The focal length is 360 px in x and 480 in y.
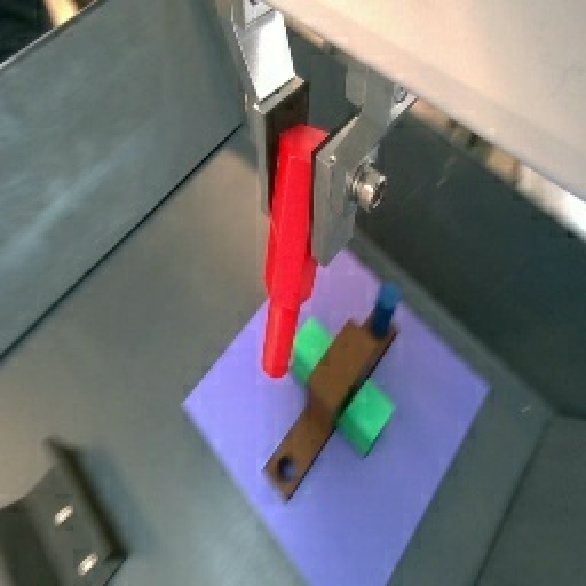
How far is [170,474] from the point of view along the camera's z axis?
405 mm

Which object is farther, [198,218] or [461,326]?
[198,218]

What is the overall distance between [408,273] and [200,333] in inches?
11.21

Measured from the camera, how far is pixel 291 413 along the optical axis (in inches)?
14.61

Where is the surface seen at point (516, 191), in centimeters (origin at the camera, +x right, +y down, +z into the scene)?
(22.6, -7.5, 34.8)

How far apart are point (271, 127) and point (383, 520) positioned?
0.301 meters

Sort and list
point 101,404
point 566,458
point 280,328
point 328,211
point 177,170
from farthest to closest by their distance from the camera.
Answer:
point 177,170
point 101,404
point 566,458
point 280,328
point 328,211

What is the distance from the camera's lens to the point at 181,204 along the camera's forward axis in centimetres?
54.6

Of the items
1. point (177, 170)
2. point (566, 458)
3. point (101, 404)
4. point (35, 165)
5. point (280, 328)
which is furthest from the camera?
point (177, 170)

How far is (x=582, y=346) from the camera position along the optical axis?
1.187ft

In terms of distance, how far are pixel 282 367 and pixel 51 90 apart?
476 millimetres

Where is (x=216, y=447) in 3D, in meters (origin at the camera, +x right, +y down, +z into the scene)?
(-0.071, 0.118, 0.361)

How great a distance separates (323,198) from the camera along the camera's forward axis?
12.7 centimetres

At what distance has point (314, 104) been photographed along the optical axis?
482 millimetres

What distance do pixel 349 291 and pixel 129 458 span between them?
0.968 feet

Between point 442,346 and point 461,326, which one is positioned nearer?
point 442,346

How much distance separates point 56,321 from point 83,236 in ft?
0.308

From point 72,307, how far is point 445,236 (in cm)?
49.3

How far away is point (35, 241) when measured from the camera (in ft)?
1.543

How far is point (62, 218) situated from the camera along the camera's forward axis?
19.04 inches

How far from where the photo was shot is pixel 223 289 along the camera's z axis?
0.489 metres

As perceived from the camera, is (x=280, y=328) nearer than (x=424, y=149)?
Yes

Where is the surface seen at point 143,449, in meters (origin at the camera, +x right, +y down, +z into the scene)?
(-0.168, 0.138, 0.416)
